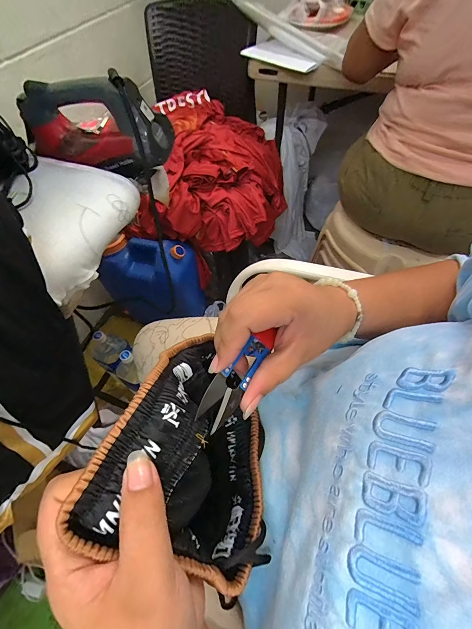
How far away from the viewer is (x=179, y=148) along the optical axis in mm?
831

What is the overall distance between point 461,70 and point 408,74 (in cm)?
13.6

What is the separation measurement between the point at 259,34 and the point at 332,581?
3.786 feet

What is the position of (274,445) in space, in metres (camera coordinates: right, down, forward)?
(0.034, 0.114, 0.254)

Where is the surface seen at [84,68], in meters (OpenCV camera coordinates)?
(-0.428, -0.694, 0.821)

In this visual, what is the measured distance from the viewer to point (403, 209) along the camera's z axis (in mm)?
587

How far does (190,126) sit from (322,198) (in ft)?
2.13

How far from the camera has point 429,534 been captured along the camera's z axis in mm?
123

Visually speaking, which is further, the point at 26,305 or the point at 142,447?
the point at 26,305

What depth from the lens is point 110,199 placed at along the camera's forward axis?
1.481ft

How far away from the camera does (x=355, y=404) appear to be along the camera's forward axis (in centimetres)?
17.6

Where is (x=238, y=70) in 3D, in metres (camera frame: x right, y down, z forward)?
(0.008, -0.757, 0.904)

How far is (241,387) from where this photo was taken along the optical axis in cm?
19.9

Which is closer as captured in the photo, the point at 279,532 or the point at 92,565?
the point at 92,565

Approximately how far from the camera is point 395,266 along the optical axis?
65.2cm

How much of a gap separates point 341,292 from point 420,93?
0.51 meters

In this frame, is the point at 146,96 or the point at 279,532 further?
the point at 146,96

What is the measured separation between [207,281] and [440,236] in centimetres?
70.2

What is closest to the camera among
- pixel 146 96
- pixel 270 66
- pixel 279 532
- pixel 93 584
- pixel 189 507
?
pixel 93 584

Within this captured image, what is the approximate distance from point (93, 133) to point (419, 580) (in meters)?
0.65

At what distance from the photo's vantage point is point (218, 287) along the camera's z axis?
1.17 metres

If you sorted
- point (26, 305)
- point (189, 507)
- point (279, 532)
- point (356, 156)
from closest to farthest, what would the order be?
point (189, 507) < point (279, 532) < point (26, 305) < point (356, 156)

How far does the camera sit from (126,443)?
0.16 metres
